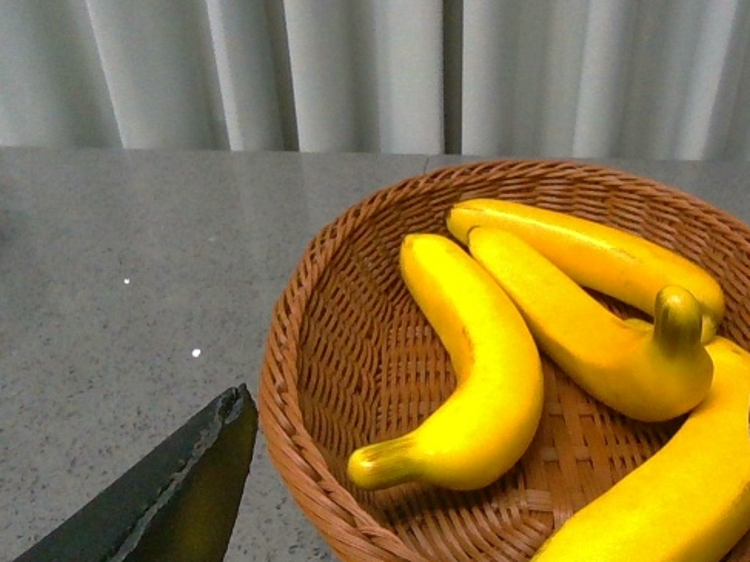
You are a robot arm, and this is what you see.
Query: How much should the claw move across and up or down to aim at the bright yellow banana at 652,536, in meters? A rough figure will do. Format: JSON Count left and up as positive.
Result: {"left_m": -0.07, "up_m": -0.11}
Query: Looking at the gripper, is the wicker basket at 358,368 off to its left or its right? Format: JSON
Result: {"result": "left"}
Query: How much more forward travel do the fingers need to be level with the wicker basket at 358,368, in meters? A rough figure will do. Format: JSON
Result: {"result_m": 0.17}
